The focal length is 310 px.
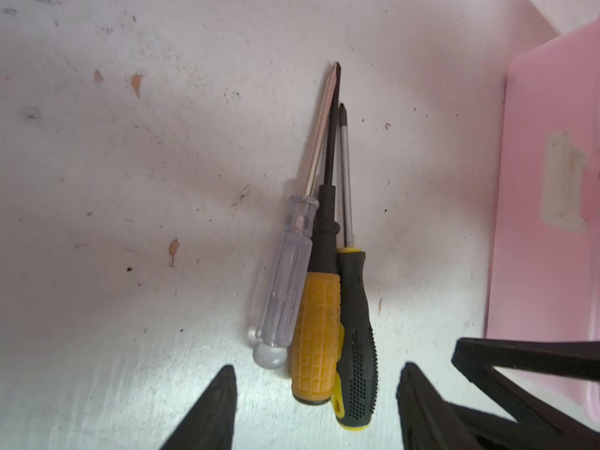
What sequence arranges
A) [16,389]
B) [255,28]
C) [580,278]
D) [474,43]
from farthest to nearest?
1. [474,43]
2. [580,278]
3. [255,28]
4. [16,389]

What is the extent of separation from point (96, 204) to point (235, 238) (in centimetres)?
5.4

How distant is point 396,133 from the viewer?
0.19 m

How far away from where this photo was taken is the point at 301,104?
15.9 cm

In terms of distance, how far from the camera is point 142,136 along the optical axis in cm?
12.4

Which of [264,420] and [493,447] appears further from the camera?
[264,420]

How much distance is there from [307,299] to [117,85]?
0.12 m

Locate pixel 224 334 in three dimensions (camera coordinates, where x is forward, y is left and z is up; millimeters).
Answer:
(142, 34, -46)

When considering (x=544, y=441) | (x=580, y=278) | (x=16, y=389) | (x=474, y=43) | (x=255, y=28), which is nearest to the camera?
(x=544, y=441)

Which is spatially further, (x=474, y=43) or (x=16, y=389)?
(x=474, y=43)

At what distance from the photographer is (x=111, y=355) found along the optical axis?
0.399ft

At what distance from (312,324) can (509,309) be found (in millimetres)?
178

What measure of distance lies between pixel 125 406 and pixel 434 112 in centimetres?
23.2

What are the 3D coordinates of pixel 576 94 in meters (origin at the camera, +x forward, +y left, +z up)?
(0.203, -0.197, 0.087)

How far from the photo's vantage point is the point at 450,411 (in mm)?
74

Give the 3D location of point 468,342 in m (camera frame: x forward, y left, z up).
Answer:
(0.134, -0.075, -0.049)

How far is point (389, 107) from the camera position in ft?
0.62

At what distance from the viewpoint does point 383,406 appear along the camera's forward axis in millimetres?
192

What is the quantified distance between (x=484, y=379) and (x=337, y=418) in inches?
2.83

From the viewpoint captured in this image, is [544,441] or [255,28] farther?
[255,28]

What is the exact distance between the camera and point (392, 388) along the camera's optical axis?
19.6cm

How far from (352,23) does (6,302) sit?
19.7 cm

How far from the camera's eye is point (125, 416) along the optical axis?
12.5 centimetres
